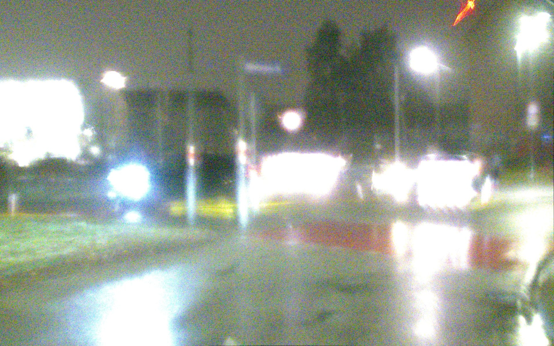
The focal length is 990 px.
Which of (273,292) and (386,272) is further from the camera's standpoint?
(386,272)

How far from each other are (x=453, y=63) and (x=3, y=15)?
19.0m

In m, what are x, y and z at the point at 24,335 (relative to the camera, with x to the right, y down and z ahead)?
(-2.09, 1.38, 8.25)

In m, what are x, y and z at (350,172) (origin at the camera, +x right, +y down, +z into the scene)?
(4.93, 0.18, 64.67)

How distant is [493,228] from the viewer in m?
28.9

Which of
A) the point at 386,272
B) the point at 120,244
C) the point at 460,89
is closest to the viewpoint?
the point at 386,272

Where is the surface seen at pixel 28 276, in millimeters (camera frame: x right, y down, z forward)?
(-2930, 1267, 11731)

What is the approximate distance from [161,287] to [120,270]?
1.83 metres

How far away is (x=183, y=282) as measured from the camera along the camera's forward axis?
1168 cm

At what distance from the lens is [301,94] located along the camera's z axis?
124 ft

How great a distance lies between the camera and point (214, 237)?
17351mm

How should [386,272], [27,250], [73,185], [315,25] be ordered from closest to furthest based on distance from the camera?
[386,272] → [27,250] → [73,185] → [315,25]

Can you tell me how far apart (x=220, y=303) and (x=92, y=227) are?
28.1 feet

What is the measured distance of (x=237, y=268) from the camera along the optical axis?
13058 mm

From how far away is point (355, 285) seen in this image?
11390 millimetres

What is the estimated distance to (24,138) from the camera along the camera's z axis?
33217mm

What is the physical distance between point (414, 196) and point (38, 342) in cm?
2273

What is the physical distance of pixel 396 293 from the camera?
11.1 meters

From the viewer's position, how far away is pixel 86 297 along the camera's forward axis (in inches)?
414

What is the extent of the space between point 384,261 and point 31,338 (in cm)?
676

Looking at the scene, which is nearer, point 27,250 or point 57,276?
point 57,276

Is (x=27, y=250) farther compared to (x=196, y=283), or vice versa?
(x=27, y=250)

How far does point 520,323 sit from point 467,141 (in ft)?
67.8
